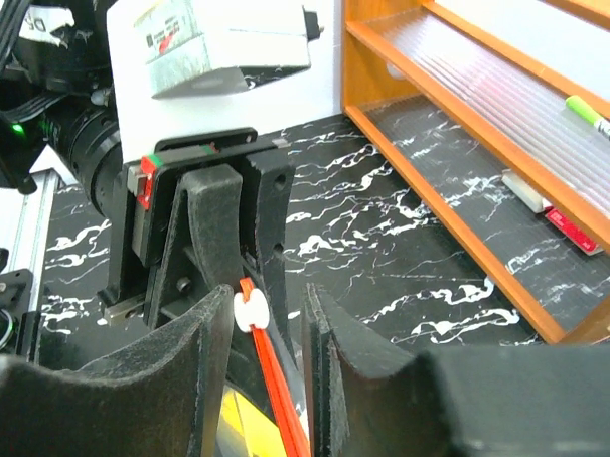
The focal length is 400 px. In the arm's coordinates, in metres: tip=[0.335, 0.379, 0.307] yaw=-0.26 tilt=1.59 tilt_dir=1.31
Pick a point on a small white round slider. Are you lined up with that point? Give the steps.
Small white round slider: at (253, 312)
Where the gripper would land if lowered straight down: (275, 331)
Error right in the image ≈ -0.008 m
Error up in the image ≈ 0.002 m
Image right, in the arm's axes = (cos(yaw), sin(yaw)) = (cos(-0.26), sin(-0.26)) = (0.966, -0.257)
Image up, in the arm's axes = (-sin(yaw), cos(yaw)) = (0.257, 0.966)
Move = error right × image right + error up × image up = -0.008 × (0.966, -0.257) + 0.002 × (0.257, 0.966) = (-0.007, 0.004) m
New position = tip + move = (0.335, 0.379) + (-0.007, 0.004) = (0.328, 0.383) m
Distance to move = √((-0.007)² + 0.004²) = 0.008 m
Lined up (within 0.02 m)? 0.008 < 0.02, so yes
